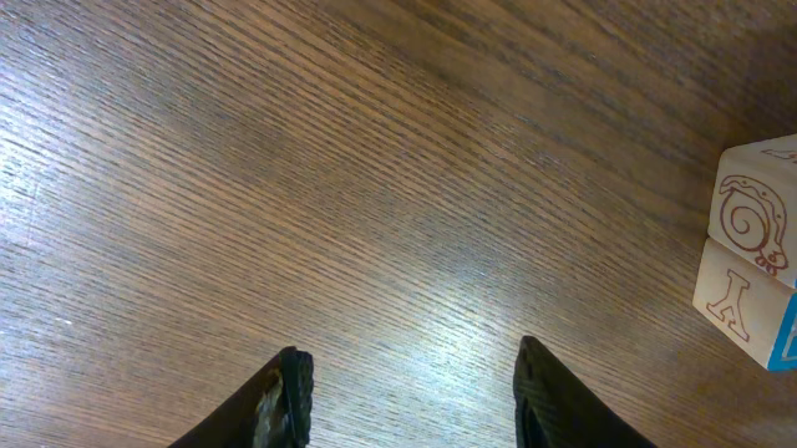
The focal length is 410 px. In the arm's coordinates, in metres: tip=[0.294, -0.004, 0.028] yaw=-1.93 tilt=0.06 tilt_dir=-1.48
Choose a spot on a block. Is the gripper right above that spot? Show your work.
Block: at (742, 299)
Where the gripper would land: (389, 276)
Error right in the picture ~ 0.105 m
Error up in the picture ~ 0.002 m
Picture right, in the arm's axes = (cos(yaw), sin(yaw)) = (cos(-1.93), sin(-1.93)) = (-0.352, -0.936)
Picture up, in the arm's axes = (-sin(yaw), cos(yaw)) = (0.936, -0.352)
Move = error right * picture right + error up * picture up = 0.105 * (-0.352, -0.936) + 0.002 * (0.936, -0.352) = (-0.035, -0.099) m
New position = tip + move = (0.294, -0.004) + (-0.035, -0.099) = (0.259, -0.103) m
Length of the move = sqrt((-0.035)**2 + (-0.099)**2) = 0.105 m
Lined up (within 0.02 m)? 0.105 >= 0.02, so no
